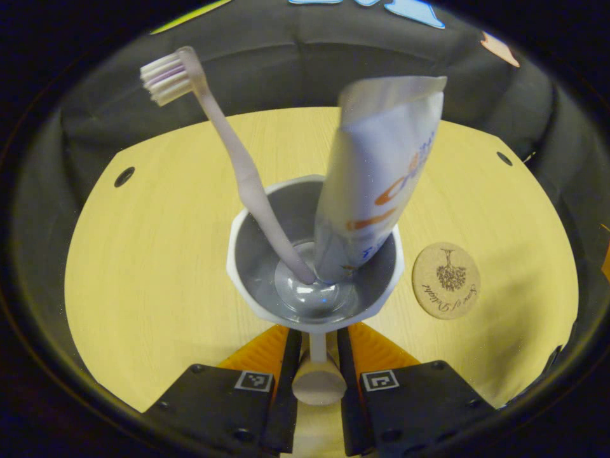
Q1. Find the depth of pixel (444, 221). Roughly is fine. Don't use digits.
A1. Twenty-one centimetres.

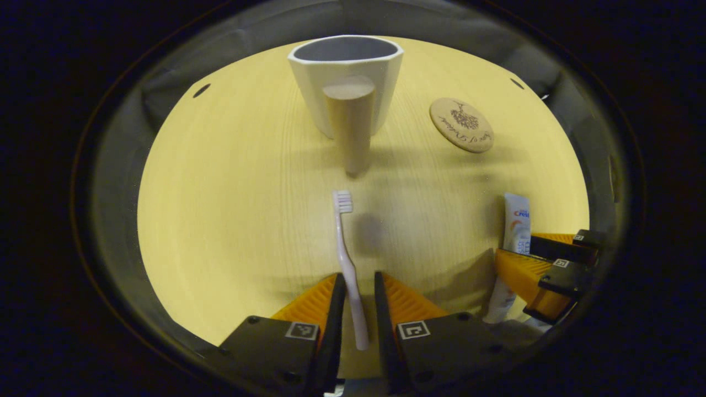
Q2. Find the depth of pixel (352, 265). Roughly is fine. Don't use digits.
A2. Fourteen centimetres.

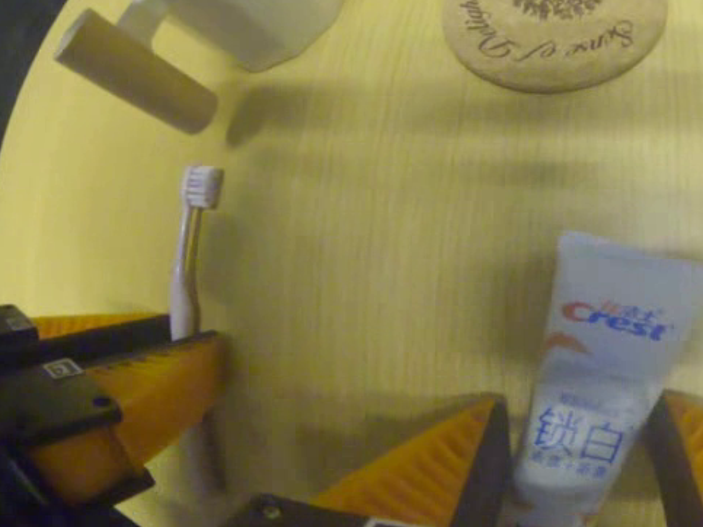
Q3. Find the depth of pixel (229, 205). Roughly is fine. Don't use digits.
A3. Twenty-two centimetres.

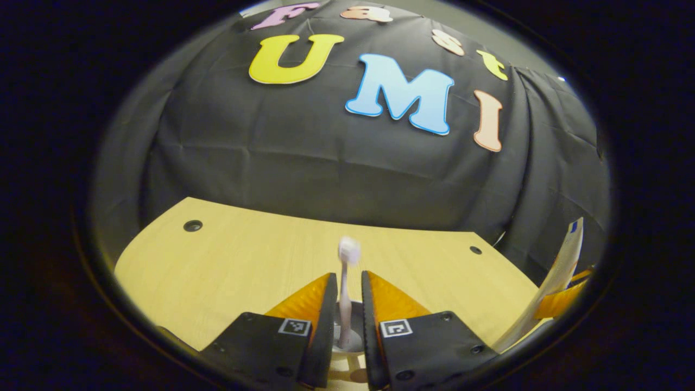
Q4. Find the depth of pixel (233, 283). Roughly is fine. Don't use digits.
A4. Twenty-two centimetres.

